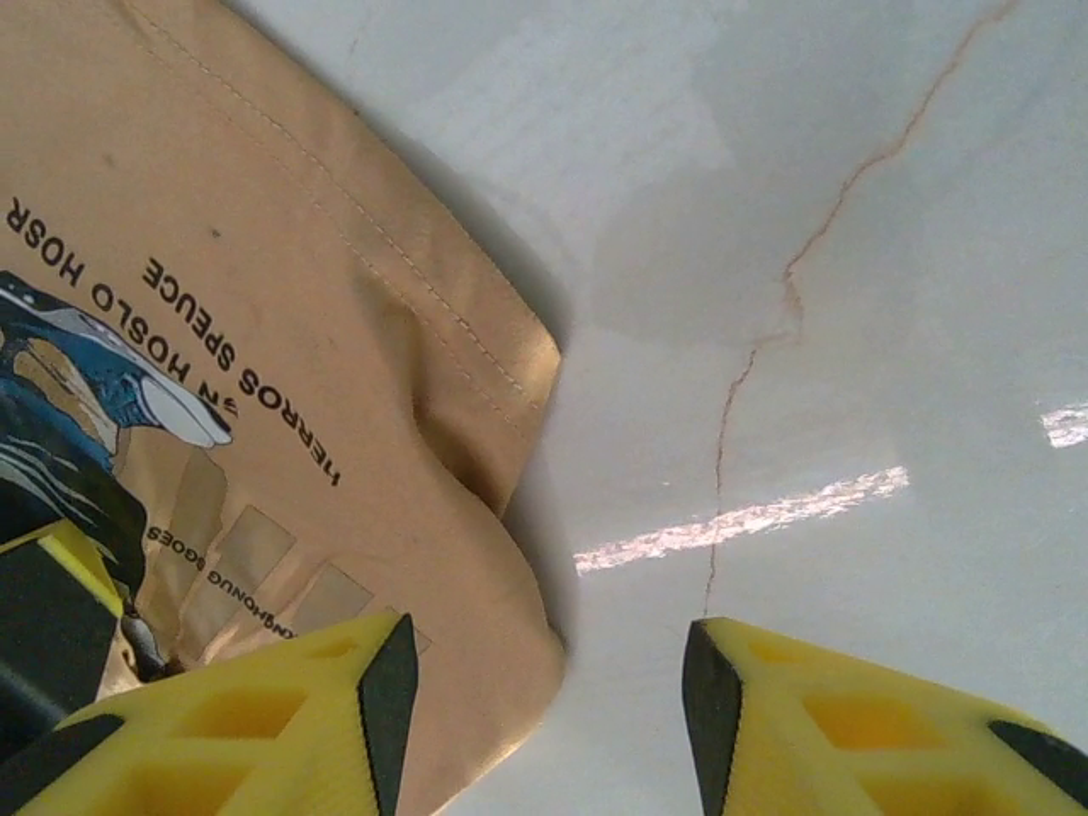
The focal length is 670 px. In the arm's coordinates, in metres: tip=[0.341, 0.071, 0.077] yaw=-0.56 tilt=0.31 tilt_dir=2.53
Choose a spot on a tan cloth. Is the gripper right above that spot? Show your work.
Tan cloth: at (209, 216)
Where the gripper would land: (637, 442)
Offset right in the image ~ -0.103 m
Offset up in the image ~ 0.043 m
Image right, in the arm's axes = (cos(yaw), sin(yaw)) = (cos(-0.56), sin(-0.56)) = (0.847, -0.531)
Image up, in the arm's axes = (-sin(yaw), cos(yaw)) = (0.531, 0.847)
Move = offset right * image right + offset up * image up = -0.103 * (0.847, -0.531) + 0.043 * (0.531, 0.847) = (-0.064, 0.091) m
Target = tip + move = (0.341, 0.071) + (-0.064, 0.091) = (0.277, 0.162) m
Distance to move = sqrt((-0.064)**2 + 0.091**2) = 0.111 m
Lined up (within 0.02 m)? 0.111 >= 0.02, so no
